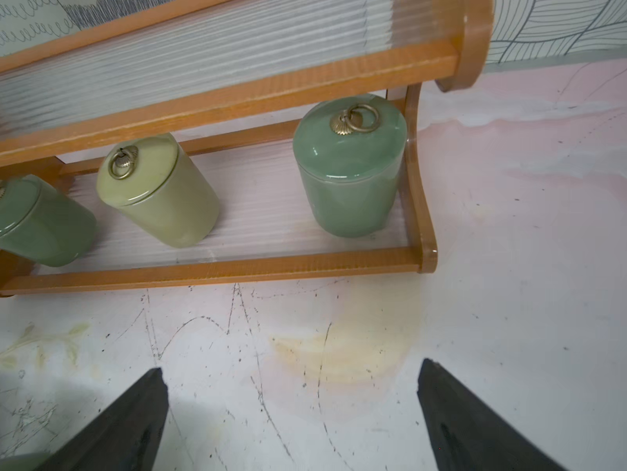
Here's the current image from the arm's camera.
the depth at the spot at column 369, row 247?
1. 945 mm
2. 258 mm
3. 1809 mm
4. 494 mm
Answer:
2
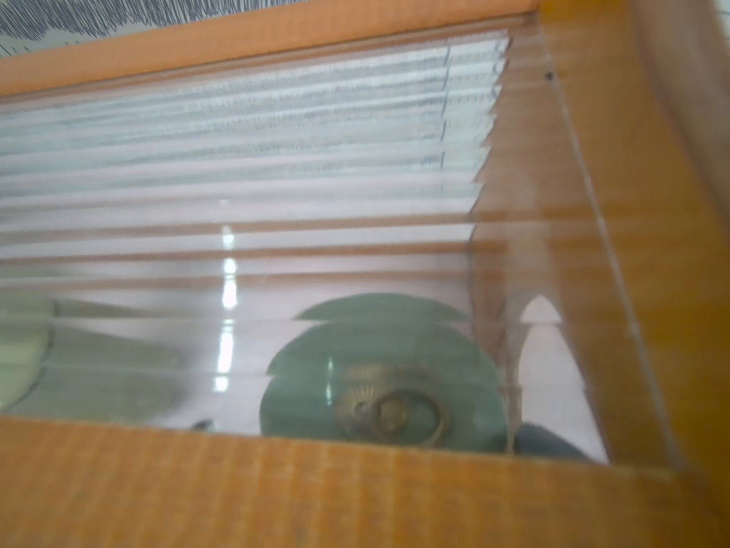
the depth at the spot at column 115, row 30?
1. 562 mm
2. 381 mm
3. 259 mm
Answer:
3
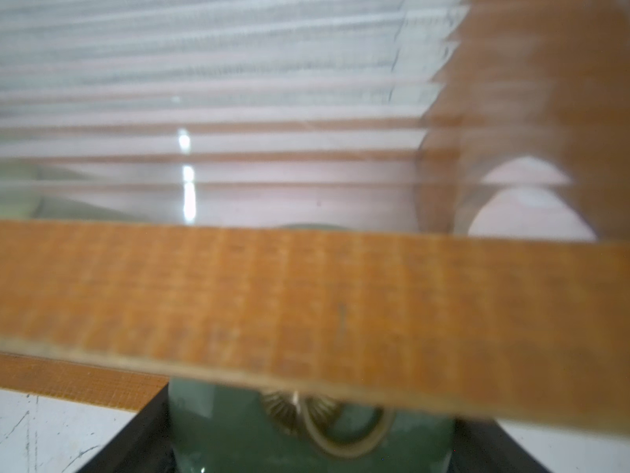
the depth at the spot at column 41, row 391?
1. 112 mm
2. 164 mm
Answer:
2
